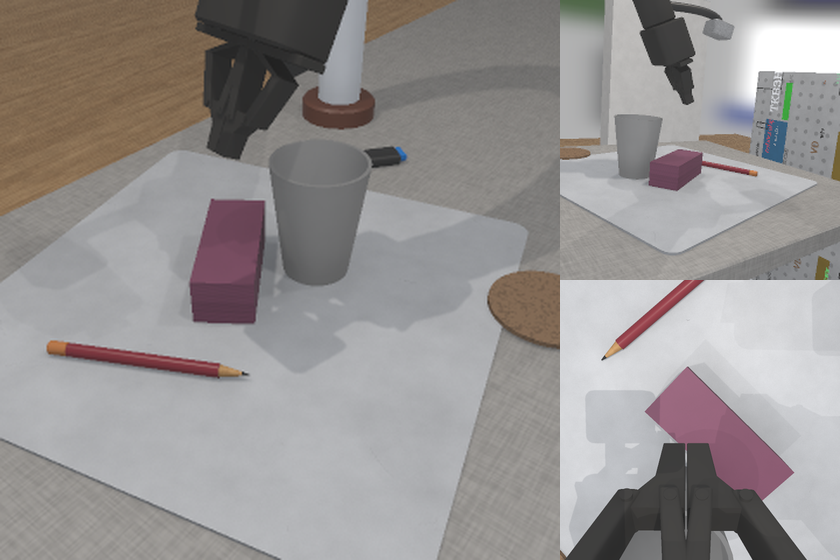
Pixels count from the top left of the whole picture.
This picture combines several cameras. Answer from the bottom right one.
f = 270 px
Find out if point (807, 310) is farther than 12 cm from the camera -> Yep.
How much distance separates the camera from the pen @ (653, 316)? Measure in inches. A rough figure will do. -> Approximately 9 in.
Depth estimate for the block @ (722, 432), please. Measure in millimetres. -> Approximately 210 mm.
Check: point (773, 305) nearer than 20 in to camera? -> Yep.
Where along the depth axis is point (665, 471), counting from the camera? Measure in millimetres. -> Approximately 101 mm.
